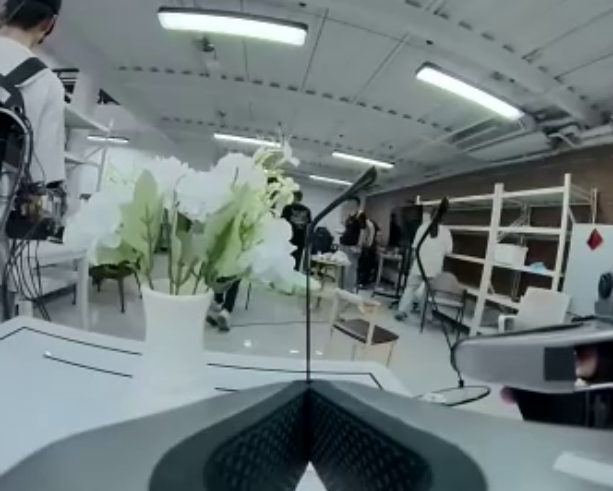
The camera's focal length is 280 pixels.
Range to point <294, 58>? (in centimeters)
about 275.1 centimeters
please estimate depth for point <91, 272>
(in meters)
about 2.559 meters
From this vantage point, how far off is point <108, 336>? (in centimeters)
about 48.0 centimeters
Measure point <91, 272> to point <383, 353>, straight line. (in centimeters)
about 299.1 centimeters
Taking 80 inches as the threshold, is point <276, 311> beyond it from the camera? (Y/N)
Y
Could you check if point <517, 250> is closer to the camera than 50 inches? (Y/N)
N
